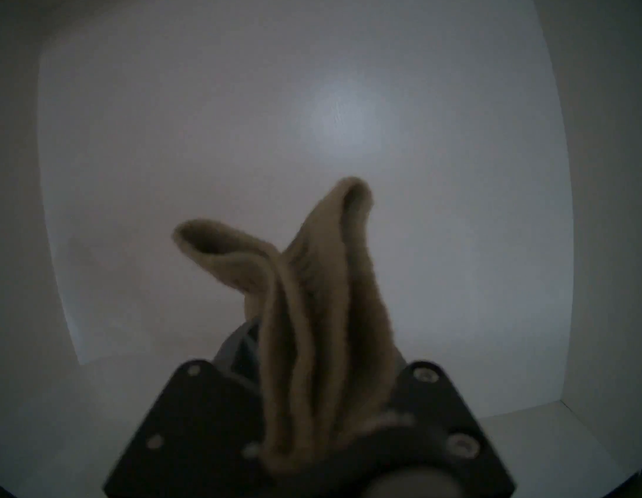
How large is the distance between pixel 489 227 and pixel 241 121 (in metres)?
0.415

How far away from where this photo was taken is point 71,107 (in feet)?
1.452

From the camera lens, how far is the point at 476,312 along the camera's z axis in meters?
0.441

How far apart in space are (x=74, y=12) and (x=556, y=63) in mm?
900

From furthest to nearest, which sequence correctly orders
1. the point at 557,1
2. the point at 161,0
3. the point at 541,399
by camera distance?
the point at 541,399
the point at 161,0
the point at 557,1

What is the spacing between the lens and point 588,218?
1.204 feet

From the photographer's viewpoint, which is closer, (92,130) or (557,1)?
(557,1)

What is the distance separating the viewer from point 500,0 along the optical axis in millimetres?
354

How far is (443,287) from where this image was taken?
44.0 centimetres

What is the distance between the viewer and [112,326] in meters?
0.509

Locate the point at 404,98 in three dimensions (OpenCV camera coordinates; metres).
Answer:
(0.124, -0.220, 0.399)

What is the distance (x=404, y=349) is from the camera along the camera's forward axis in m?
0.461

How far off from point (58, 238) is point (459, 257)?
742 mm

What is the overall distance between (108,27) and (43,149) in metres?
0.275

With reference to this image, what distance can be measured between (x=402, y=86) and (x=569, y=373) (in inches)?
22.05

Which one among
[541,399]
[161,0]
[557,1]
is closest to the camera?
[557,1]

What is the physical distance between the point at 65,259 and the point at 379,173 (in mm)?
621

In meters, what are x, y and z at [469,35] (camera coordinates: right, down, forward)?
(0.228, -0.322, 0.372)

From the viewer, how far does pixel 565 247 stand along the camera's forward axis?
410 millimetres

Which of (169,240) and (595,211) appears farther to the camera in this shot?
(169,240)

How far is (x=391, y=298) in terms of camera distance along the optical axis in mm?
450

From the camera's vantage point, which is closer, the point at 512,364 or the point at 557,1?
the point at 557,1

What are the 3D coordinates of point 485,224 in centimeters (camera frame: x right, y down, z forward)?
(25.0, -3.6, 41.8)
